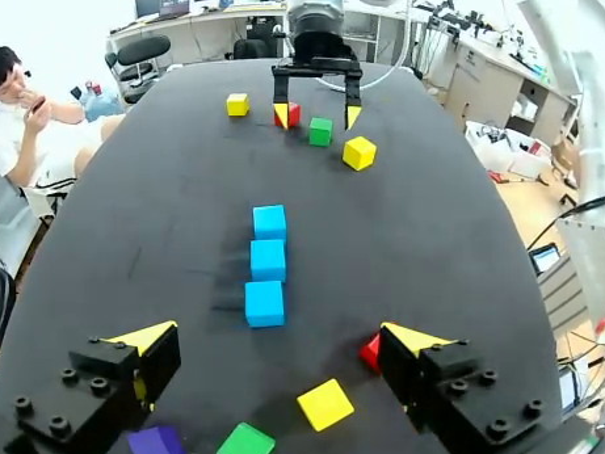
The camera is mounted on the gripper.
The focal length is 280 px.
(1) Find which of the point at (193, 202) and the purple cube at (156, 444) lies farther from the camera. Reply in plain English.
Solution: The point at (193, 202).
(2) Find which of the point at (411, 362) and the point at (477, 198) lies farther from the camera. Reply in plain English.
Solution: The point at (477, 198).
(3) Find which of the point at (336, 3) and the point at (442, 89) lies farther from the camera. Reply in plain English.
Solution: The point at (442, 89).
